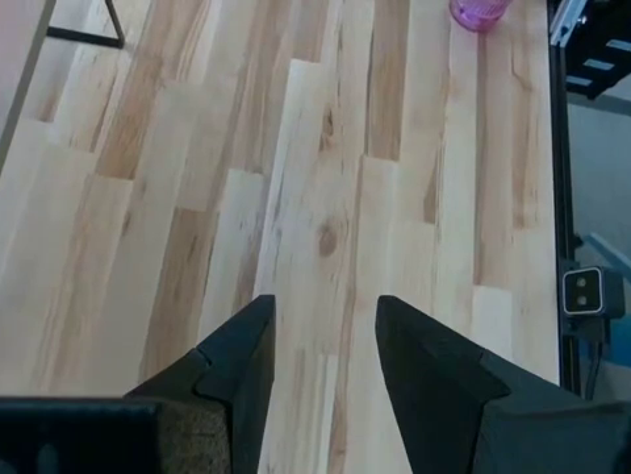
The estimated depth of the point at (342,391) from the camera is 39.4 cm.
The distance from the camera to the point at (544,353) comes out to 44.1 cm.
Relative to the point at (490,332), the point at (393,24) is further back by 7.9 cm.
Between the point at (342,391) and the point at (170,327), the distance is 16.9 cm.
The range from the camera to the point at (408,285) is 43.3 cm.
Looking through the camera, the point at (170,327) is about 37.9 cm away.
